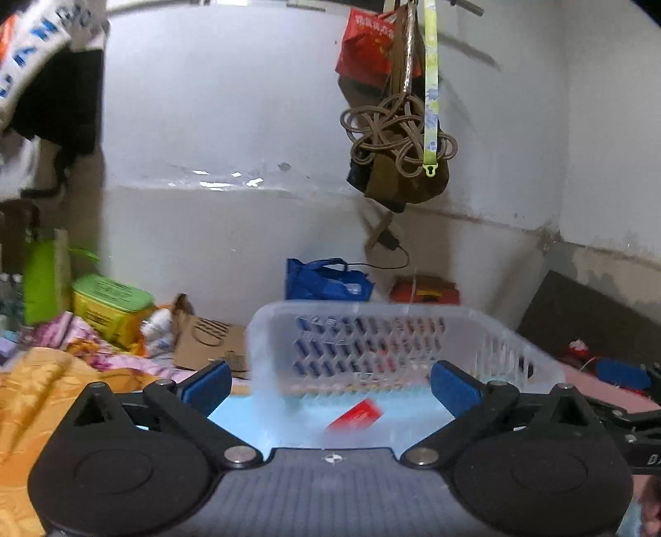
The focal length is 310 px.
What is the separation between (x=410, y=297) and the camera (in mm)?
1039

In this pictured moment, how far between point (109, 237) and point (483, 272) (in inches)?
54.55

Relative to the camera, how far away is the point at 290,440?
0.15m

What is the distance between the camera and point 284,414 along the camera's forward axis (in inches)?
6.48

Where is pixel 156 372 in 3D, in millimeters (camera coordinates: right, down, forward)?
(-466, 215, 714)

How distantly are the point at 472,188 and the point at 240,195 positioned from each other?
0.81m

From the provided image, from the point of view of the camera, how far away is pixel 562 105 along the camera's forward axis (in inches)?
35.39

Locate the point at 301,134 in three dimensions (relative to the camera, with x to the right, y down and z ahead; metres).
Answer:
(-0.087, -0.485, 0.852)

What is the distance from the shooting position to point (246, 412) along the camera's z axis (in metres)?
0.32

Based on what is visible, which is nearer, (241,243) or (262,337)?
(262,337)

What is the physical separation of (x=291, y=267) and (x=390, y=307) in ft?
2.06

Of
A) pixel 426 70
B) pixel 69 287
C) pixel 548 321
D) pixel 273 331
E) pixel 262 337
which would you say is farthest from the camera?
pixel 548 321

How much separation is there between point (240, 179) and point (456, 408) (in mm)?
912

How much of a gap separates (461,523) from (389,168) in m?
0.76

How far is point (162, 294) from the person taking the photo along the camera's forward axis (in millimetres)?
933

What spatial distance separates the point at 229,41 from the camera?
0.69 meters

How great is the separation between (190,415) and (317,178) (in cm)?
92.0

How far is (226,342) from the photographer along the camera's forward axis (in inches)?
37.40

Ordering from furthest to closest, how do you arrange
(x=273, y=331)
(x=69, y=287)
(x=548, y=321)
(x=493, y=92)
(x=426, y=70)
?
(x=548, y=321) > (x=493, y=92) > (x=69, y=287) > (x=426, y=70) > (x=273, y=331)

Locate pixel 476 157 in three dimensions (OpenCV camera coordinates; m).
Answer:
(0.536, -0.494, 0.956)

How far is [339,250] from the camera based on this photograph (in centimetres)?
99.3

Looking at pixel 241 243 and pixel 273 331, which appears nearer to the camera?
pixel 273 331
